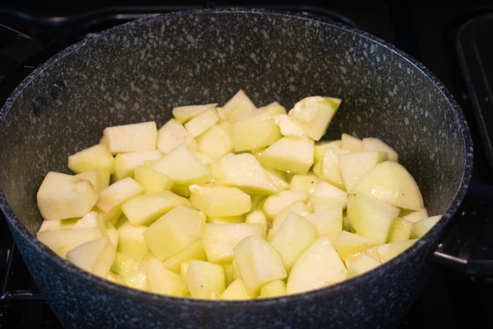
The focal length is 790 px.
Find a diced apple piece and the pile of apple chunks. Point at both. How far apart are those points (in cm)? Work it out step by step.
Diced apple piece: pixel (391, 186), depth ~ 40.7 cm
Pile of apple chunks: pixel (232, 203), depth ~ 40.4 cm
Gap across the image ~ 8.2 cm
Depth gap = 40.7 - 40.4 = 0.3 cm
Total distance = sqrt(gap across the image**2 + depth gap**2) = sqrt(8.2**2 + 0.3**2) = 8.2 cm
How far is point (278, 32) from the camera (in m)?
0.444
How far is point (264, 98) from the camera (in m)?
0.471
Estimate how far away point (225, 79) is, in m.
0.465
